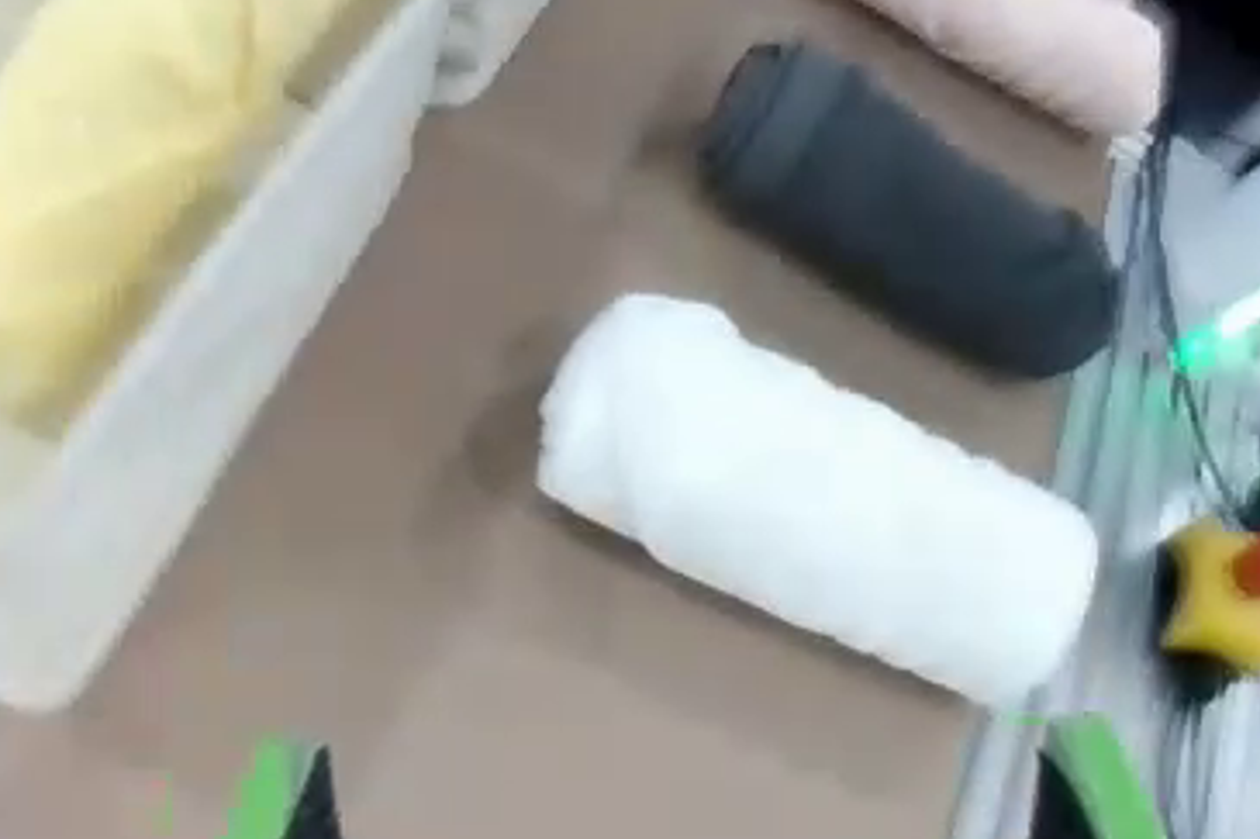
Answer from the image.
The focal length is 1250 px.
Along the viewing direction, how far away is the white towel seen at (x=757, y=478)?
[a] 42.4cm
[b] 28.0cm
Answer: a
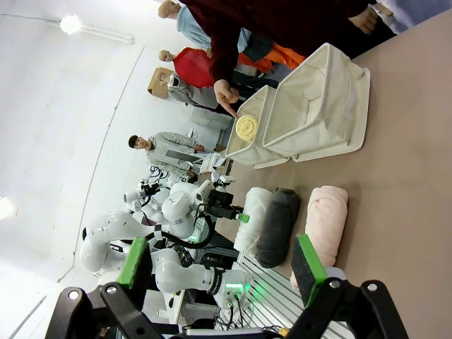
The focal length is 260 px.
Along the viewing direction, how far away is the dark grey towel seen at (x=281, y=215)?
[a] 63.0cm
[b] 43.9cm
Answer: a
